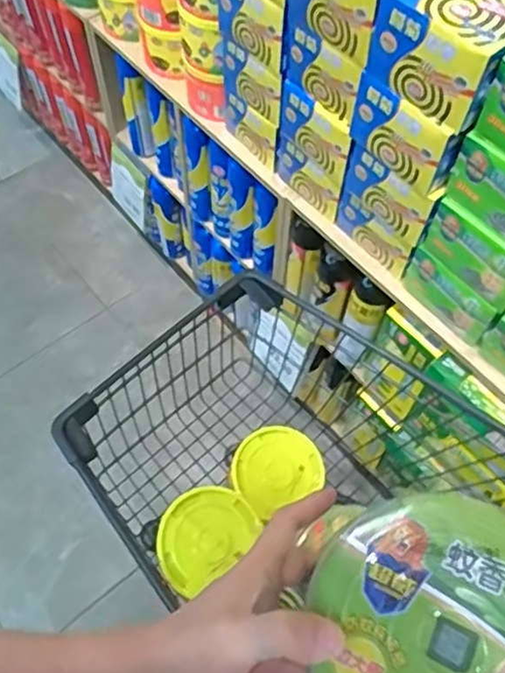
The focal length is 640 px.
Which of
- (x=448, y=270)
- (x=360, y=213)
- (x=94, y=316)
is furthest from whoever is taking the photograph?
(x=94, y=316)

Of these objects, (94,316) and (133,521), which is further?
(94,316)

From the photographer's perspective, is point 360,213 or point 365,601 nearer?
point 365,601

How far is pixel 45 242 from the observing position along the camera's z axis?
6.727 feet

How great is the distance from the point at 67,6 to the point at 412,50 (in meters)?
0.974

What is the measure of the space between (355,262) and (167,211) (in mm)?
750

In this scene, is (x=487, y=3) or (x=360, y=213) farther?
(x=360, y=213)

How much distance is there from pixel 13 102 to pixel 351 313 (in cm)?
166.7

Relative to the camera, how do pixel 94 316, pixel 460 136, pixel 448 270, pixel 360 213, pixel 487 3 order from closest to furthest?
pixel 487 3 → pixel 460 136 → pixel 448 270 → pixel 360 213 → pixel 94 316

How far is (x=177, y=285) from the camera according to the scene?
190.6 cm

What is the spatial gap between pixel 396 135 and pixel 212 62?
41.3 cm

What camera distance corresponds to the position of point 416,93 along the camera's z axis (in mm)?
685

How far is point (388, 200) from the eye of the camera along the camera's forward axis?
2.783 ft

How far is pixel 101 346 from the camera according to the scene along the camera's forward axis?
184.3 centimetres

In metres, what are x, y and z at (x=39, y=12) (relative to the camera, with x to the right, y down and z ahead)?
(-0.513, -0.782, 1.475)

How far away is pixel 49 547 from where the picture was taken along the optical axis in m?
1.578

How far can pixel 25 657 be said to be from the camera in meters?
0.343

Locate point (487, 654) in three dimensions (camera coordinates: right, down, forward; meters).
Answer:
(0.109, 0.147, 0.313)

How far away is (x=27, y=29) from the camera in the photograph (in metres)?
1.662

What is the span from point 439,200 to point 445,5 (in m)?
0.236

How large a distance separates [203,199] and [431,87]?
2.494 ft

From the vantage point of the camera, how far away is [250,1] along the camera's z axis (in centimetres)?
81.7

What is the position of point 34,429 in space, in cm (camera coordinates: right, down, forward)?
(-59.3, 25.1, 173.6)
